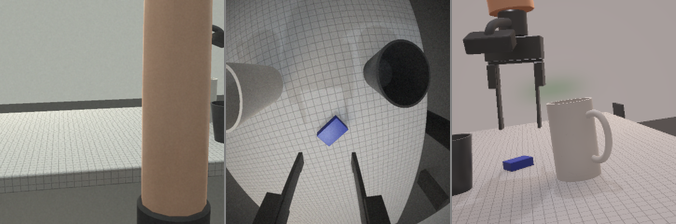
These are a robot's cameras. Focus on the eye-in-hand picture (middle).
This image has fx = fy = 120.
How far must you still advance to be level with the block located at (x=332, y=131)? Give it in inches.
2.1 inches
